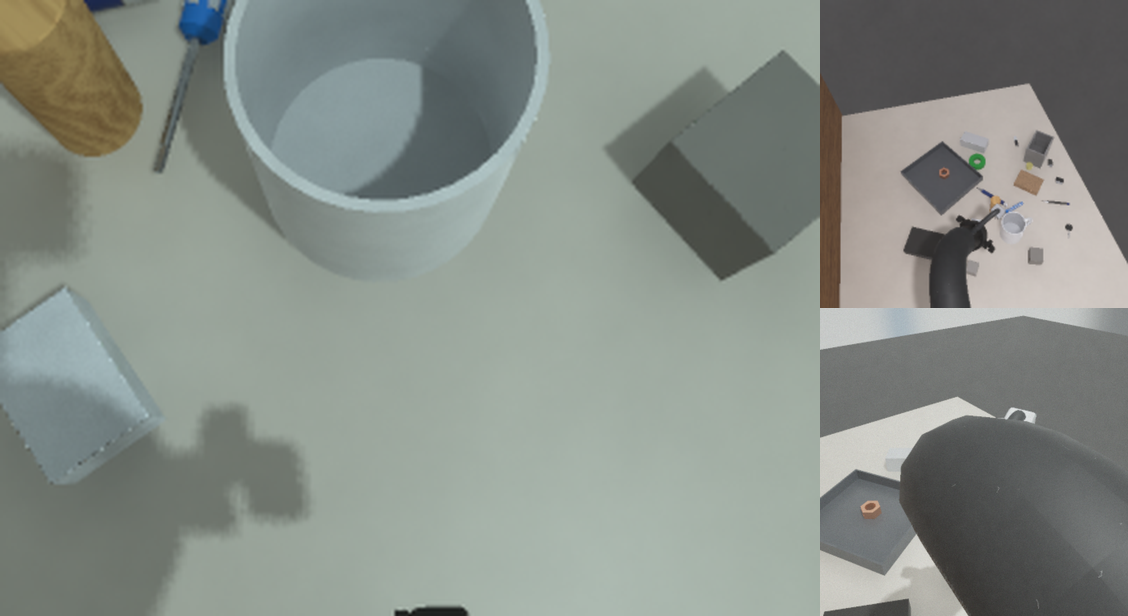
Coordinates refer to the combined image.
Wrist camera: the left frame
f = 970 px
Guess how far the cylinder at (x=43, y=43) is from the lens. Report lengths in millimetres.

roughly 250 mm

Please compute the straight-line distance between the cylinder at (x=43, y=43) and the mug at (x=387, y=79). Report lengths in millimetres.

roughly 127 mm

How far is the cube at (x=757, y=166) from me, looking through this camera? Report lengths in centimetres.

roughly 29.7 cm

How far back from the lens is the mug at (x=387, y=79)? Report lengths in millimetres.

roughly 339 mm

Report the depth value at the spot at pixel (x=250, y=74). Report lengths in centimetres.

roughly 27.1 cm

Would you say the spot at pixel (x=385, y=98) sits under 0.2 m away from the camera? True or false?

false

